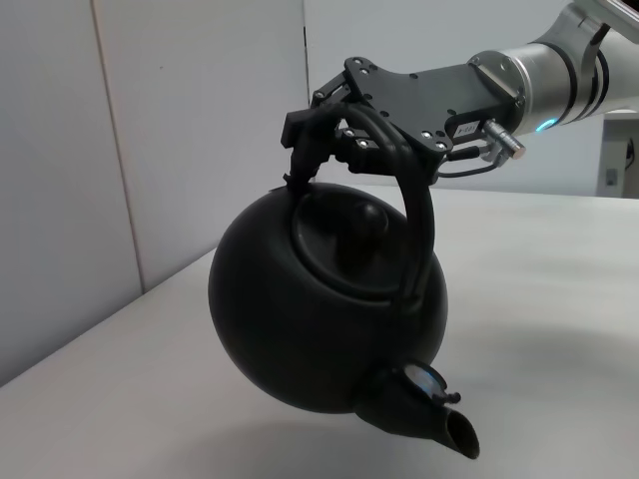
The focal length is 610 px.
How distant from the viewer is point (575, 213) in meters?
0.733

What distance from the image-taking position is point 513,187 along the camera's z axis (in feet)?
2.716

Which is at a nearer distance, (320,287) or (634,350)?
(320,287)

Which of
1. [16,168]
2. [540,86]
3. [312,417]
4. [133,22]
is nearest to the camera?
[540,86]

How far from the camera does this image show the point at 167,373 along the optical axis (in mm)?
465

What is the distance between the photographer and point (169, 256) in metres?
0.637

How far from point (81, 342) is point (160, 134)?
0.214 meters

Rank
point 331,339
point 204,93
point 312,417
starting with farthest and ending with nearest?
point 204,93 → point 312,417 → point 331,339

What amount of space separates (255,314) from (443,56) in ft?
2.059

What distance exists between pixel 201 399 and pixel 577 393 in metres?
0.255

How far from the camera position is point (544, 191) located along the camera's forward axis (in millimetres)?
812

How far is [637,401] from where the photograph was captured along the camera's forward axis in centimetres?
39.3

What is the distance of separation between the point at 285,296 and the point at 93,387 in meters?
0.263

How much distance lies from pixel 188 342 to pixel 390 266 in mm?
284

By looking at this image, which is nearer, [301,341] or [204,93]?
[301,341]

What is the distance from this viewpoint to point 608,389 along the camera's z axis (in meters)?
0.407

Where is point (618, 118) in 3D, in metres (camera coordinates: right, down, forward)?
(0.774, -0.315, 1.558)

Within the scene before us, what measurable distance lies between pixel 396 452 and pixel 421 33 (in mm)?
591

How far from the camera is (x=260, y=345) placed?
26.2cm

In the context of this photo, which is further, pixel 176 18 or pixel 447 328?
pixel 176 18

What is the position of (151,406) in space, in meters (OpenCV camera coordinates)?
(-0.113, 0.115, 0.427)

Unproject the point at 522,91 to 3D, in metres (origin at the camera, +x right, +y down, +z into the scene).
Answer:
(0.113, -0.081, 0.331)

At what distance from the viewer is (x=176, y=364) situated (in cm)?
47.6
